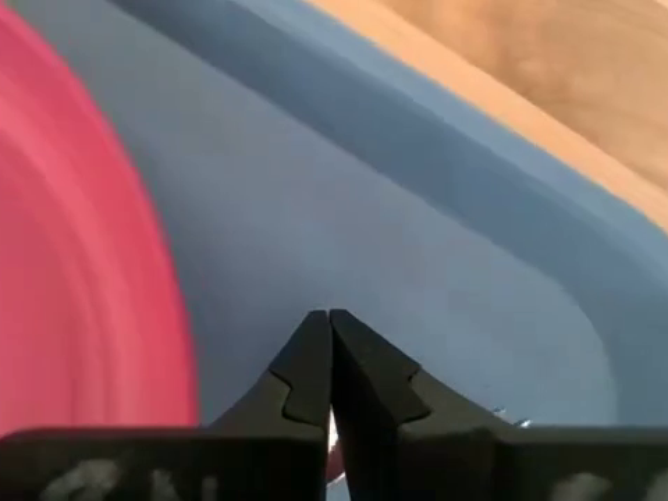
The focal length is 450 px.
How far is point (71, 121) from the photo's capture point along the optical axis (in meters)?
0.12

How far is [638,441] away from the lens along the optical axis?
0.04 metres

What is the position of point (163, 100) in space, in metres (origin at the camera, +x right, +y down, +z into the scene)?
(-0.053, -0.046, 0.135)

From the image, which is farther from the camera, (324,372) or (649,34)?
(649,34)

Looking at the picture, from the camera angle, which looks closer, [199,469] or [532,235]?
[199,469]

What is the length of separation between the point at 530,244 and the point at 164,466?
127mm

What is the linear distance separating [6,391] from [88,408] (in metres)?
0.03

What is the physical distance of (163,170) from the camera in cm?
13.4

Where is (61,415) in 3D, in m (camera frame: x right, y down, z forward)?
(-0.080, 0.048, 0.124)

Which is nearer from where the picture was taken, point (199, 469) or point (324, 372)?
point (199, 469)

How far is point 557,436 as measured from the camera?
3.6 centimetres

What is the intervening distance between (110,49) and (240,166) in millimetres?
55

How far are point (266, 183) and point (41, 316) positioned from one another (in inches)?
3.06

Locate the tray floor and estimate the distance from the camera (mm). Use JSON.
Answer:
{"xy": [402, 237], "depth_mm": 140}

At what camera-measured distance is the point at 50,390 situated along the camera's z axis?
0.407 ft

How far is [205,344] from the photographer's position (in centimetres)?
13.3

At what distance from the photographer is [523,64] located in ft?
0.48

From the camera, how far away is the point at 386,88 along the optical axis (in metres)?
0.12
